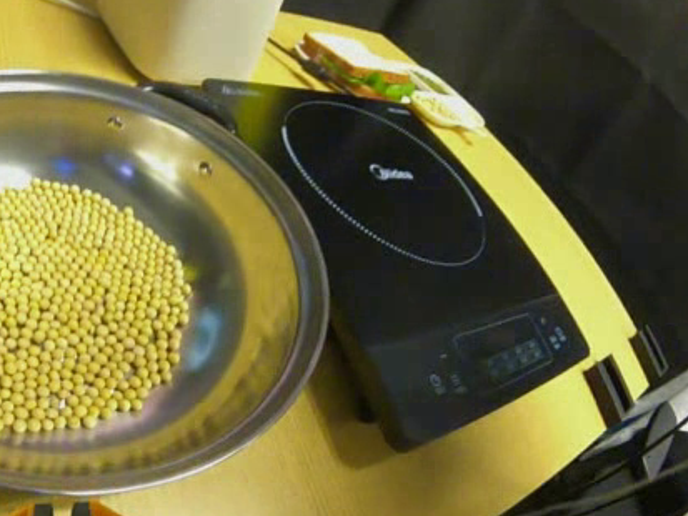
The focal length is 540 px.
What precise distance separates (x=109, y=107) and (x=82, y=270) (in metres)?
0.117

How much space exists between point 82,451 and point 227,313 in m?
0.114

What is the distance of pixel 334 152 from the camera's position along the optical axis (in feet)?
1.383

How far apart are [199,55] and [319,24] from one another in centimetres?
46.3

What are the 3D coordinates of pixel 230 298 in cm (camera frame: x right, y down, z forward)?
(-6.2, 2.5, 29.0)

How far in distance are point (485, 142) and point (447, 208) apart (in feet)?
1.276

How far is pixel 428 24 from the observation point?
3.829 ft

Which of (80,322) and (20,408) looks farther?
(80,322)

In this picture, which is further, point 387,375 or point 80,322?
point 387,375

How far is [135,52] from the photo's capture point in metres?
0.466

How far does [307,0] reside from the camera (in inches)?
38.81

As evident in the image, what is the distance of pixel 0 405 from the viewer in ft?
0.645

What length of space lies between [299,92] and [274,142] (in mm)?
114

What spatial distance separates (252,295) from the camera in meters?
0.286

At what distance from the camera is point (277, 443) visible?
0.280 m

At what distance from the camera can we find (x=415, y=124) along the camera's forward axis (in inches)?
21.77

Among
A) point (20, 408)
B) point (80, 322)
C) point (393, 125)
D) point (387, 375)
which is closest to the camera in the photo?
point (20, 408)

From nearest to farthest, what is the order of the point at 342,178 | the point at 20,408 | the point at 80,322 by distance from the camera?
1. the point at 20,408
2. the point at 80,322
3. the point at 342,178

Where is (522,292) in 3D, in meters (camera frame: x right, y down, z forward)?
(0.152, 0.028, 0.422)

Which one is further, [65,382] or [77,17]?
[77,17]

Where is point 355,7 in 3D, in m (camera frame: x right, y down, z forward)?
(0.088, -0.600, 1.077)

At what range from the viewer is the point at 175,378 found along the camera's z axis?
0.255 metres

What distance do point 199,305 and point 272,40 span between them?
528mm
